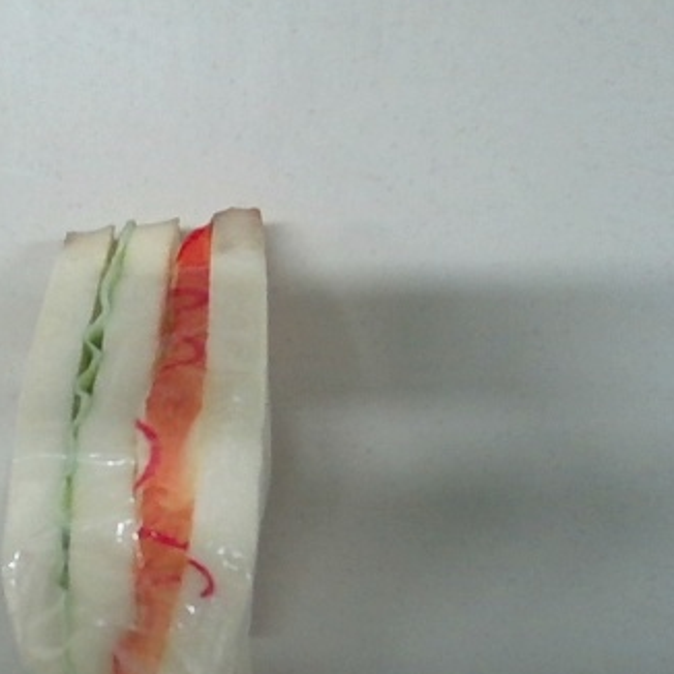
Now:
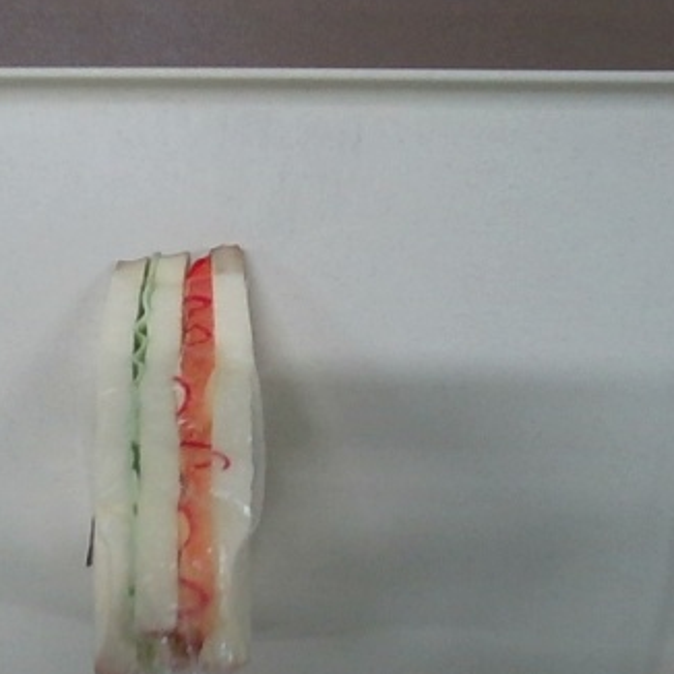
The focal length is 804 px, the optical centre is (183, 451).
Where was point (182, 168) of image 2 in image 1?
[142, 23]
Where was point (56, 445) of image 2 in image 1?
out of view
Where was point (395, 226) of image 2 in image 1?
[466, 94]
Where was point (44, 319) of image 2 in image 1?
out of view
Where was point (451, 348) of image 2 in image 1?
[550, 275]
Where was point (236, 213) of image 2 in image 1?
[226, 90]
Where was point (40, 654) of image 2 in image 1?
out of view
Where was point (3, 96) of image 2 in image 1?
out of view
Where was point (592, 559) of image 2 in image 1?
out of view
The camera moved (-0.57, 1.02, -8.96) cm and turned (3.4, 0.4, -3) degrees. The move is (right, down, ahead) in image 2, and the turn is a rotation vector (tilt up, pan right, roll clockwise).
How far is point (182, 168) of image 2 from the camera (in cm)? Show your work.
Same point in image 1: (142, 23)
Lens distortion: small
Corrected for the turn = (142, 23) rotated by (-3.4, -0.4, 3) degrees = (158, 81)
Parallax in y = 81 - 168 = -87 px
Pixels from centre = 81 - 451 = -370 px
Depth = (focal length * move down - pixels from centre * move ahead) / parallax = (804 * 1.02 - (-370) * (-8.96)) / (-87) = (820.08 - 3315.2) / (-87) = -2495.12 / (-87) = 28.7 cm
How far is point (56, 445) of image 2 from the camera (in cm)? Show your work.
Same point in image 1: out of view, so can't triangulate
Depth ~ 31.4 cm
